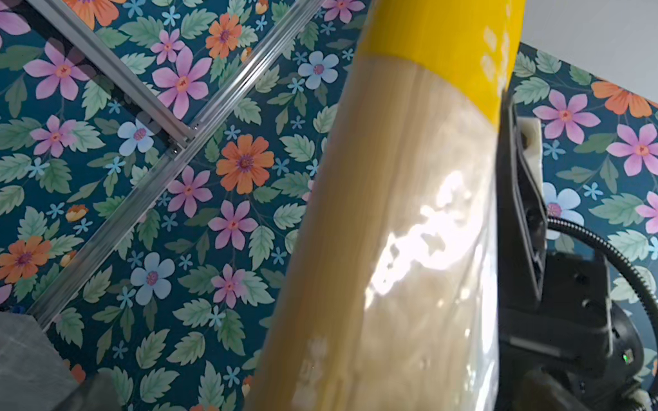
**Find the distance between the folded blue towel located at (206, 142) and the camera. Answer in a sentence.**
I can't answer that: there isn't a folded blue towel in the photo.

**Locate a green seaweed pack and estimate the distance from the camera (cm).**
I can't see the green seaweed pack here.

